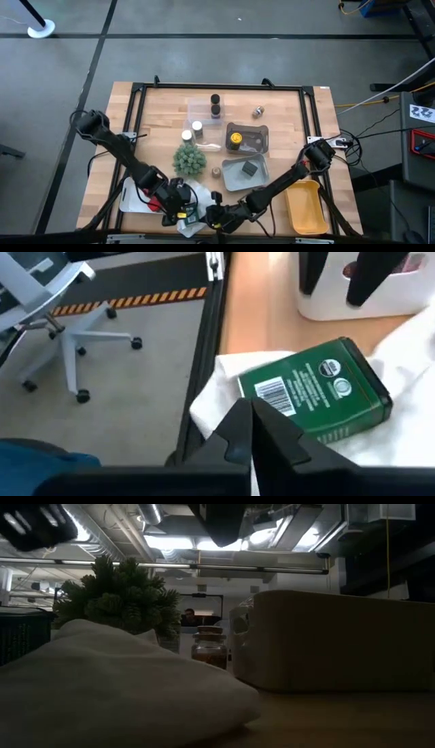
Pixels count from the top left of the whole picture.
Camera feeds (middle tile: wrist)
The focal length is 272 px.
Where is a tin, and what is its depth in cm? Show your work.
Position in the image: (316, 391)
Opposite edges: (299, 352), (333, 442)
Size in the image = √((333 - 299)² + (442 - 352)²) = 96 px
True size ≈ 6.2 cm
Distance from the camera = focal length · true size / size in the image = 272 · 6.2 / 96 = 17.6 cm
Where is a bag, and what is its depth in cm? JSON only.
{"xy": [423, 414], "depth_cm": 14.9}
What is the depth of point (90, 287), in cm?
203.1
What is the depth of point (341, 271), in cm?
21.4
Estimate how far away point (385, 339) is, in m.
0.225
